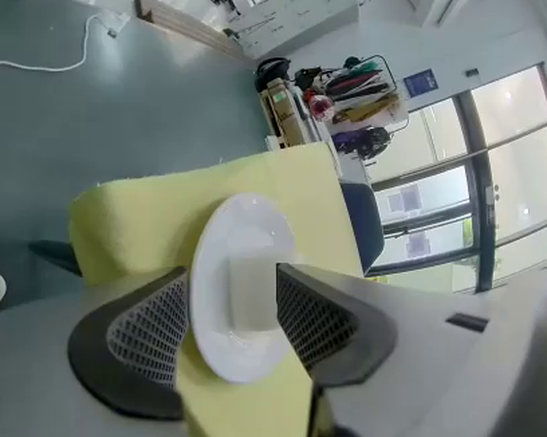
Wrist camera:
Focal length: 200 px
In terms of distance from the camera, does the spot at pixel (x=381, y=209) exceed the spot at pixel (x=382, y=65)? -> Yes.
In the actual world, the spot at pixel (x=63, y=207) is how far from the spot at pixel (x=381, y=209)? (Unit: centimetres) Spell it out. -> Three hundred eighty-four centimetres.
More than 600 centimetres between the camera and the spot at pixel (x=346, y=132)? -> No.
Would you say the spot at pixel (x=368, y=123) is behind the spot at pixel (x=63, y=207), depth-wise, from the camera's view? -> Yes.
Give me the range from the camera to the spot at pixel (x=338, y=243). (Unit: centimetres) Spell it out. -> Fifty centimetres.
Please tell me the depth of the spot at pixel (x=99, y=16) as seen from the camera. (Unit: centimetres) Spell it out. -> Forty-six centimetres.
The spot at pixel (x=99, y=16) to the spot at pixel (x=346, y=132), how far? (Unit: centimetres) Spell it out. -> Two hundred eighty-two centimetres.
